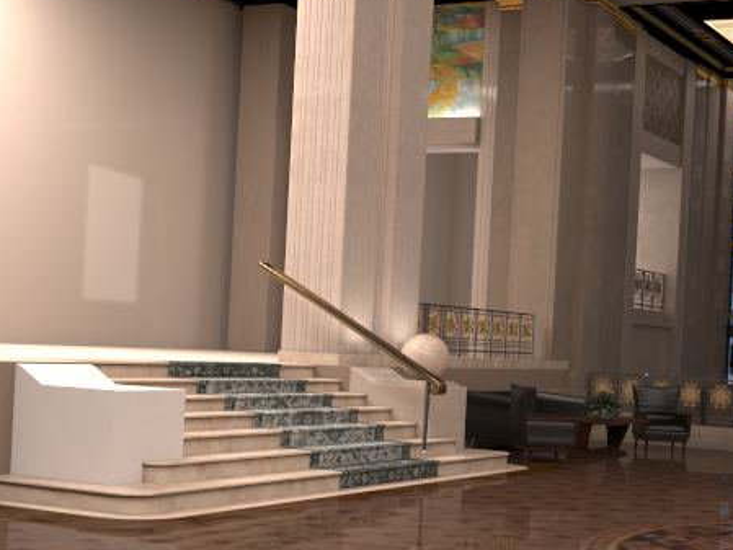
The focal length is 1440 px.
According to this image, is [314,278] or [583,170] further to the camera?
[583,170]

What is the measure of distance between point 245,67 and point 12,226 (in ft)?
17.8

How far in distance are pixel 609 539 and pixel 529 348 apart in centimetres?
1012

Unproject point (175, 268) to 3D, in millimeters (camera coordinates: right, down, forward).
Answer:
(-2855, -88, 21688)

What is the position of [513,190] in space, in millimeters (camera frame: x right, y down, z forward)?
(2071, -1188, 20266)

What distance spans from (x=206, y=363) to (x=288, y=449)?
1628mm

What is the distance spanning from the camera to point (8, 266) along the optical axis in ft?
61.2

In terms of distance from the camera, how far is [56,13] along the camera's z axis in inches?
763

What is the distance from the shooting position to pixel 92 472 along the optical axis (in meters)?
10.1

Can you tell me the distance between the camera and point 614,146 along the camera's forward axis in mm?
21657

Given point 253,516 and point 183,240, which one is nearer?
point 253,516

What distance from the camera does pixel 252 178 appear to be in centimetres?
2248

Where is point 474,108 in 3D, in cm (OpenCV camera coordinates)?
(161, -247, 2150)

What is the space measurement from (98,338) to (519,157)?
253 inches

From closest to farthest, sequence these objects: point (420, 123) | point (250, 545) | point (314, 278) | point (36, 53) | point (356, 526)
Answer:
1. point (250, 545)
2. point (356, 526)
3. point (314, 278)
4. point (420, 123)
5. point (36, 53)

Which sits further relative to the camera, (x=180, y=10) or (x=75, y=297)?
(x=180, y=10)

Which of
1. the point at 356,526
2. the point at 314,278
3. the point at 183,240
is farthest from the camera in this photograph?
the point at 183,240

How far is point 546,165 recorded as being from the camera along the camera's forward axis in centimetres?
2004

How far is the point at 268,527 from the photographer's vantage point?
930cm

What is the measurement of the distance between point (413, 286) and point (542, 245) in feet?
13.8

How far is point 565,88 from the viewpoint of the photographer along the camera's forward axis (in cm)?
2002

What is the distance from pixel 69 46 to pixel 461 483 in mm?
9669

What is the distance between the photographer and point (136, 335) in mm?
20907
